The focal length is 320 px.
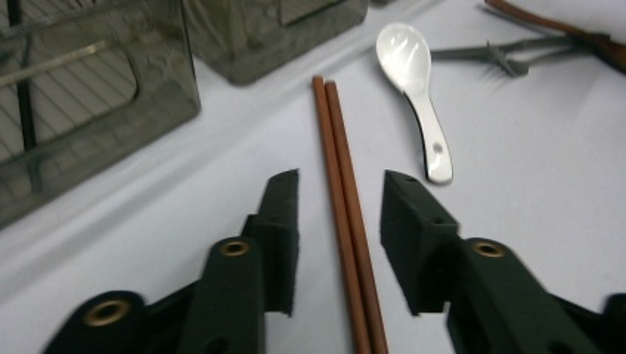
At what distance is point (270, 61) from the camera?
0.716 feet

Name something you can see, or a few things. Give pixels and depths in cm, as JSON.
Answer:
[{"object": "white ceramic spoon", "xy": [414, 81], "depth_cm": 22.5}, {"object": "chopsticks", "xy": [343, 192], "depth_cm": 17.7}]

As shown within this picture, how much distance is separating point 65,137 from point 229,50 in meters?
0.100

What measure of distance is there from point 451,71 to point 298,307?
0.221 metres

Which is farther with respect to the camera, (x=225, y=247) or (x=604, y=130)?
(x=604, y=130)

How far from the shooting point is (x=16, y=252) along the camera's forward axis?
137mm

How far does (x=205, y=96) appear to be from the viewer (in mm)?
207

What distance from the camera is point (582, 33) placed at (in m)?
0.303

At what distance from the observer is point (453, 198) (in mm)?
185

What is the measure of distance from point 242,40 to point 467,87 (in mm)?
173

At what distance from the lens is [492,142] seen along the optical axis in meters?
0.217

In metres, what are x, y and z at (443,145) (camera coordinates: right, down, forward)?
(0.078, -0.019, 0.192)

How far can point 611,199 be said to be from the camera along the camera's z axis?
0.201 metres

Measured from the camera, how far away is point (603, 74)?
11.29 inches

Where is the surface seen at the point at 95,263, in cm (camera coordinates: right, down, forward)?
(-9.5, 3.8, 13.9)

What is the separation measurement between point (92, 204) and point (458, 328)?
0.164 metres

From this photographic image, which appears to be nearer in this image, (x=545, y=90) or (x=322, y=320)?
(x=322, y=320)

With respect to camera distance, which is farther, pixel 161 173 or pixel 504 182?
pixel 504 182
